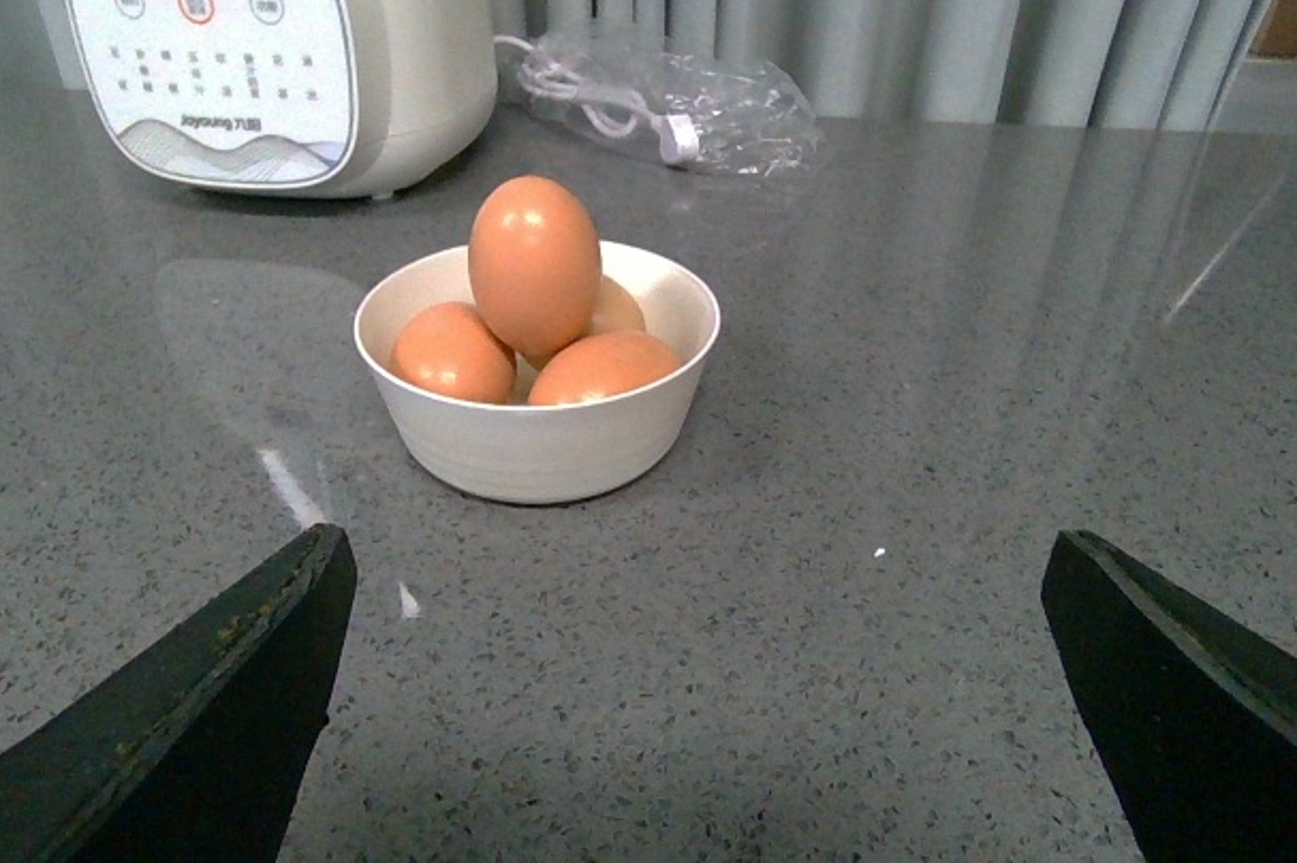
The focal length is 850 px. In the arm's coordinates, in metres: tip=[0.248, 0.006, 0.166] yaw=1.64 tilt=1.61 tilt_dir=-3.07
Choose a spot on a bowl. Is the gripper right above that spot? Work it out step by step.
Bowl: at (539, 447)
Where the gripper would land: below the picture
Gap right in the picture ~ -0.032 m
Gap up in the picture ~ 0.129 m
Picture right, in the arm's axes = (cos(yaw), sin(yaw)) = (cos(1.64), sin(1.64)) = (-0.069, 0.998)
Picture up, in the arm's axes = (-sin(yaw), cos(yaw)) = (-0.998, -0.069)
Move = gap right * picture right + gap up * picture up = -0.032 * (-0.069, 0.998) + 0.129 * (-0.998, -0.069) = (-0.127, -0.041) m
New position = tip + move = (0.248, 0.006) + (-0.127, -0.041) = (0.121, -0.035) m
Distance to move = sqrt((-0.127)**2 + (-0.041)**2) = 0.133 m
Lined up (within 0.02 m)? 0.133 >= 0.02, so no
